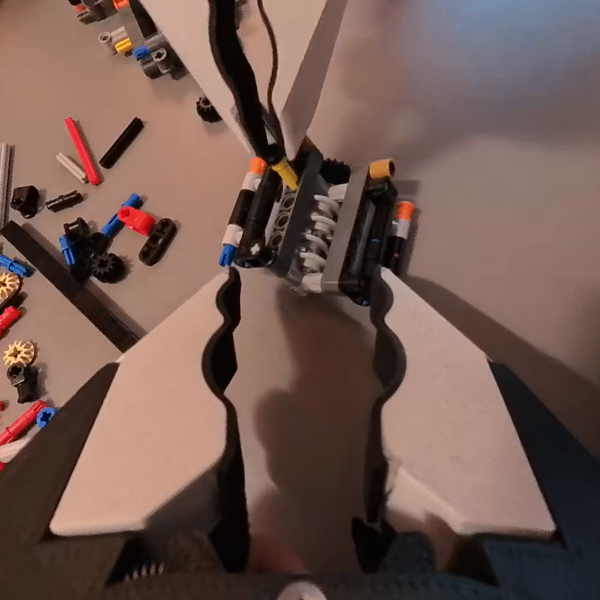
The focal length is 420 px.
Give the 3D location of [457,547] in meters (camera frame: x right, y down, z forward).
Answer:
(0.023, 0.037, 0.061)

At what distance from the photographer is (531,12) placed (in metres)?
0.212

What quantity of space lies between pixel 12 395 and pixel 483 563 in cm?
18.8

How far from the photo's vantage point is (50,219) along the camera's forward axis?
0.683ft

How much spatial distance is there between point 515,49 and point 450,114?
4.9 centimetres

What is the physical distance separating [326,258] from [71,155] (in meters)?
0.153

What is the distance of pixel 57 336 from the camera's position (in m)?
0.183

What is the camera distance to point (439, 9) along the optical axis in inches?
8.75

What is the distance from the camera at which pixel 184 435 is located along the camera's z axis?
7.5cm

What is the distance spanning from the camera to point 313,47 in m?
0.115

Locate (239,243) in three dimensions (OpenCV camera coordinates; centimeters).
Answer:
(-2.2, -2.0, 15.7)

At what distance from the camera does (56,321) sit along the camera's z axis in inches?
7.33

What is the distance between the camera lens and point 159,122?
0.728 ft

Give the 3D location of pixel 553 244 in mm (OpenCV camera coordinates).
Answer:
(100, -22, 166)

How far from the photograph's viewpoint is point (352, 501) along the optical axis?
14.2cm
